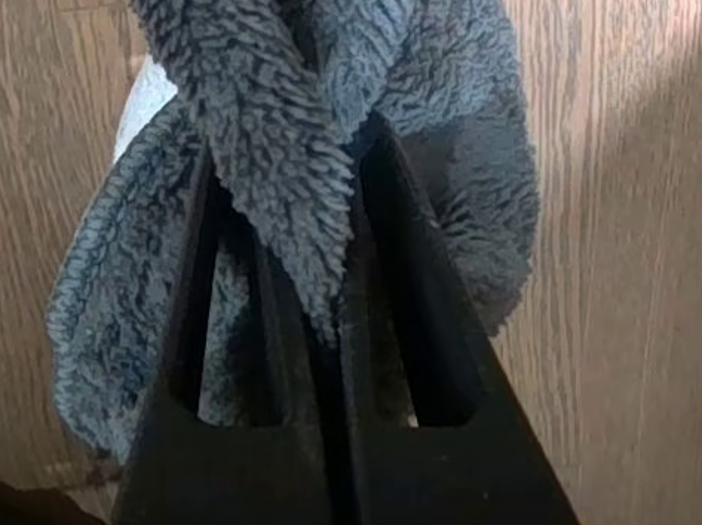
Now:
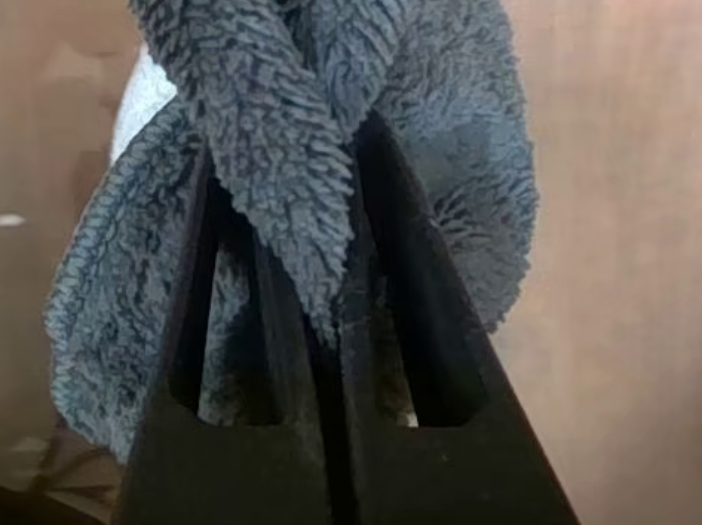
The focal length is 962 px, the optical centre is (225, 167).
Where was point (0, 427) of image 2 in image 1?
out of view
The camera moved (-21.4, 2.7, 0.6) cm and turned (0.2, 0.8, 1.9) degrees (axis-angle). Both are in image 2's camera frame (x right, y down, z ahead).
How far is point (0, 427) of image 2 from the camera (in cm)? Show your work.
In image 1: out of view, so can't triangulate
Depth ≈ 56.4 cm
